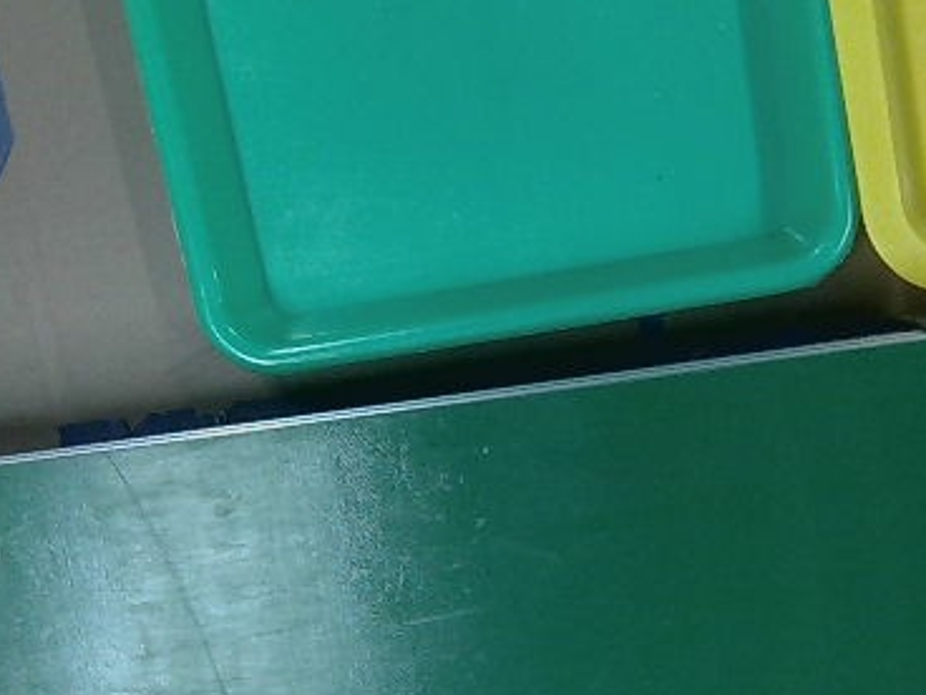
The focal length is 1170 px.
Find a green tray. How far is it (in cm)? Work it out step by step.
Position in the image: (459, 132)
Edges: (162, 151), (831, 52)
Apparent size = sqrt((831 - 162)^2 + (151 - 52)^2) = 676 px
True size ≈ 24.8 cm
Depth = focal length * true size / apparent size = 1170 * 24.8 / 676 = 42.9 cm
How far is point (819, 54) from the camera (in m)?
0.418
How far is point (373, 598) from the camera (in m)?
0.426
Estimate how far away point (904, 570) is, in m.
0.414
